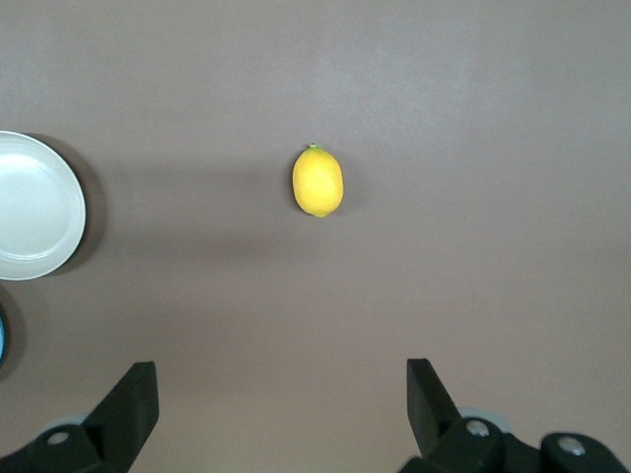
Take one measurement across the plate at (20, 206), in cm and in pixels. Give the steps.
Physical size ≈ 19.7 cm
Edges: (20, 134), (20, 279)
Apparent size = 279 − 134 = 145 px
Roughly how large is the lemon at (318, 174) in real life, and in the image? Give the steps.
Physical size ≈ 8.9 cm
Edges: (318, 146), (318, 217)
Apparent size = 217 − 146 = 71 px
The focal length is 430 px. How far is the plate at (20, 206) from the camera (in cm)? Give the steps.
Distance = focal length × physical size / apparent size = 430 × 19.7 / 145 = 58.4 cm
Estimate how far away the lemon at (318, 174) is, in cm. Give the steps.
Distance = focal length × physical size / apparent size = 430 × 8.9 / 71 = 53.9 cm
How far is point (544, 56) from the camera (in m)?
0.551
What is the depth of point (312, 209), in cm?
54.0
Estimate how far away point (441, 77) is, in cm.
55.5
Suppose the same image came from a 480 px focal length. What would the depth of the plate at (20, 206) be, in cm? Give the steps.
Distance = focal length × physical size / apparent size = 480 × 19.7 / 145 = 65.2 cm
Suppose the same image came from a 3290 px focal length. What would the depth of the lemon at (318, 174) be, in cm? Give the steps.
Distance = focal length × physical size / apparent size = 3290 × 8.9 / 71 = 412.4 cm
